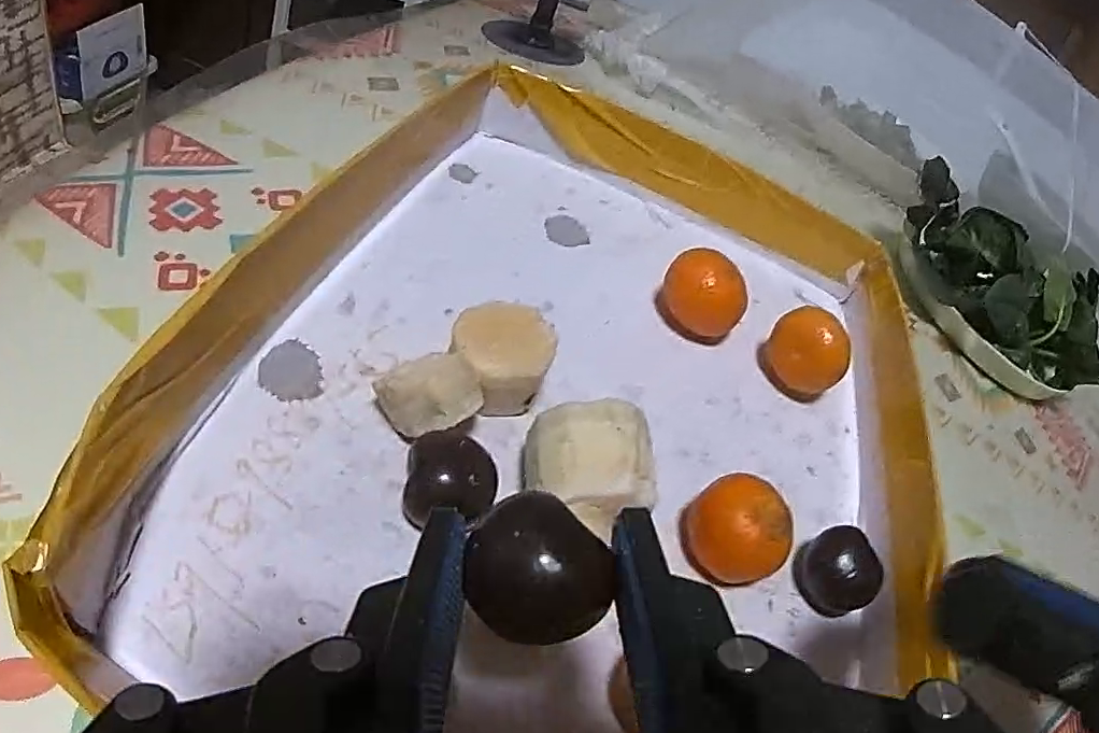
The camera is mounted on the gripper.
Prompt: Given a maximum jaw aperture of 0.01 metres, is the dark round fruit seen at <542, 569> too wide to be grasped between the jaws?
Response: yes

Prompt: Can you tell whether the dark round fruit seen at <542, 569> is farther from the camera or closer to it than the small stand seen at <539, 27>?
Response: closer

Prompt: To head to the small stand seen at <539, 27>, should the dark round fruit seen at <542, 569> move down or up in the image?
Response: up

